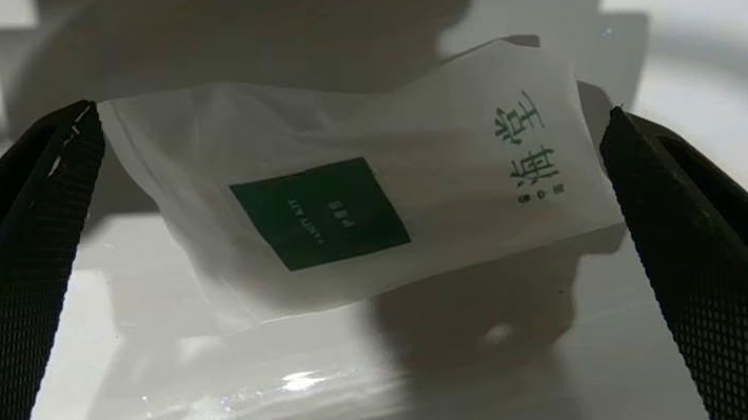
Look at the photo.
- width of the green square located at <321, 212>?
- Roughly 2.6 centimetres.
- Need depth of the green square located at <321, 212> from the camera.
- Roughly 13.2 centimetres.
